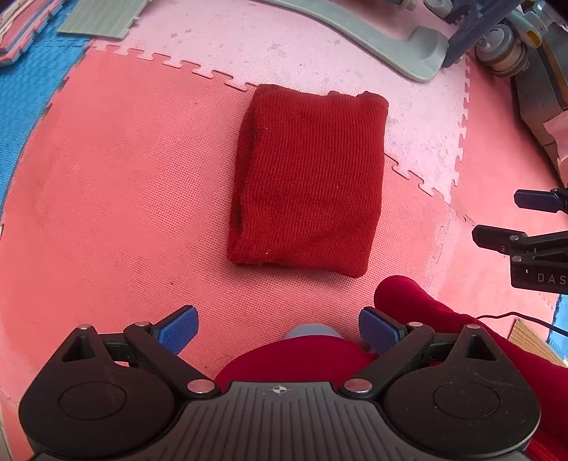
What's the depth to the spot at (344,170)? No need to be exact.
Roughly 41 centimeters.

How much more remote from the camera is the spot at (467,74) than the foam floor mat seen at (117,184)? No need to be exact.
Roughly 17 centimeters.

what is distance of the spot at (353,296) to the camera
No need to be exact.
Roughly 49 centimeters.

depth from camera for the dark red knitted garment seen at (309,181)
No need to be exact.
Roughly 40 centimeters.

